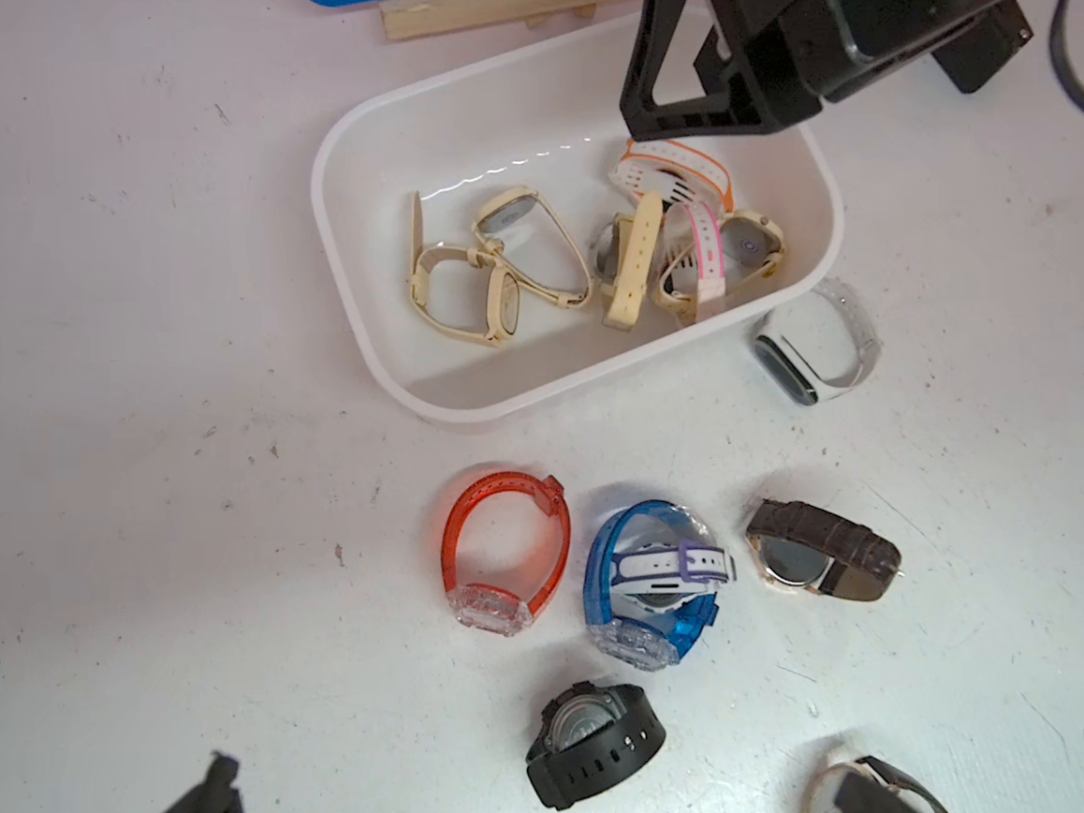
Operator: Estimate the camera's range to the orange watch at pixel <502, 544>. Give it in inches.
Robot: Its depth is about 12.9 inches.
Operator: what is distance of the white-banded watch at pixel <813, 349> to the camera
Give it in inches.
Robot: 14.2 inches, roughly.
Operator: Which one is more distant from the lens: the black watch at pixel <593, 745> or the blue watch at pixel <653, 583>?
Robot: It would be the blue watch.
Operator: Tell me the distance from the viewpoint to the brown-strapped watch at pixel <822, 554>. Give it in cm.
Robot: It's about 29.0 centimetres away.
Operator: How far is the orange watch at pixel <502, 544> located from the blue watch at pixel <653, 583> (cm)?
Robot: Roughly 8.0 centimetres.
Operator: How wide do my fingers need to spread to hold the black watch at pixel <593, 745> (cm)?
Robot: About 6.0 centimetres, judging by the image.
